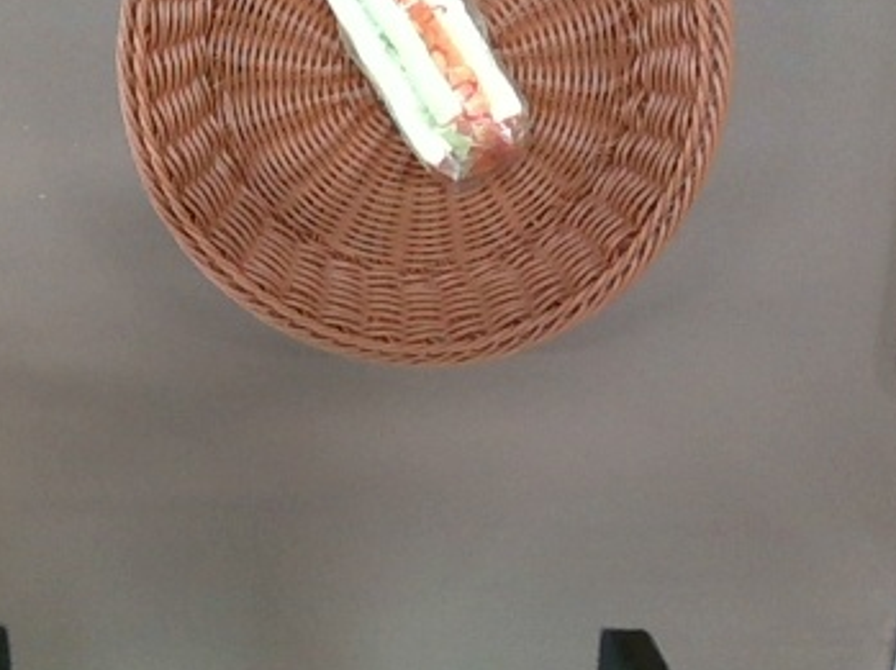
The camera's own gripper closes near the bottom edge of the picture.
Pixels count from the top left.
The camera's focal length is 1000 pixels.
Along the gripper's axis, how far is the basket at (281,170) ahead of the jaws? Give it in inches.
15.3in

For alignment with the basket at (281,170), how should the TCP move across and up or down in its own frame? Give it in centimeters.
4.2cm to the left and 7.1cm up

